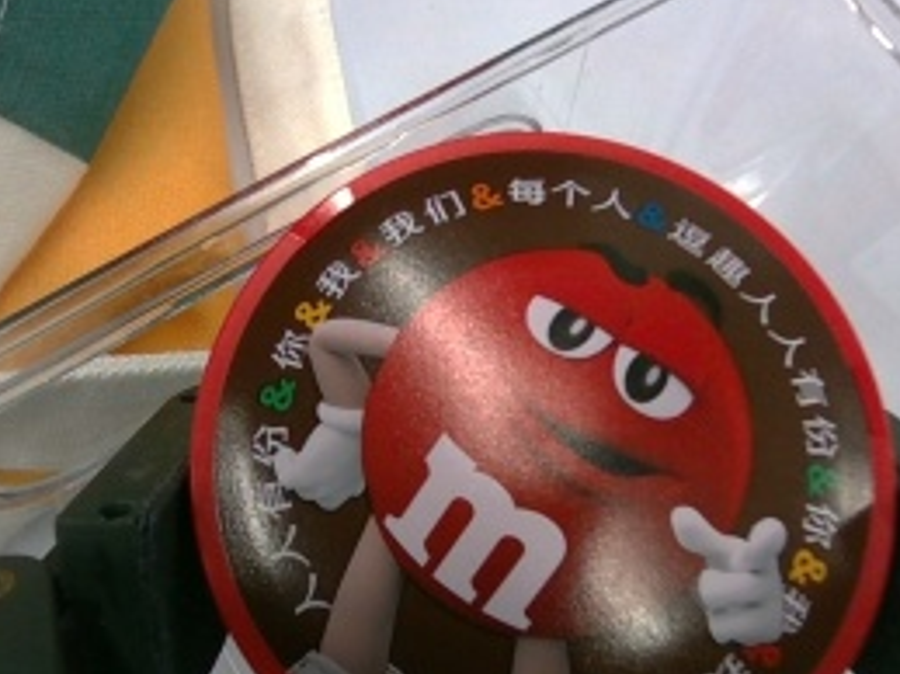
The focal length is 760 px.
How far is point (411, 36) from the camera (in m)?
0.17
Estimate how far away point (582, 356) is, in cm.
6.1
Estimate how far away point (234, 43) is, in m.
0.17
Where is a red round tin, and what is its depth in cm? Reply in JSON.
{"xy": [543, 453], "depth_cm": 5.9}
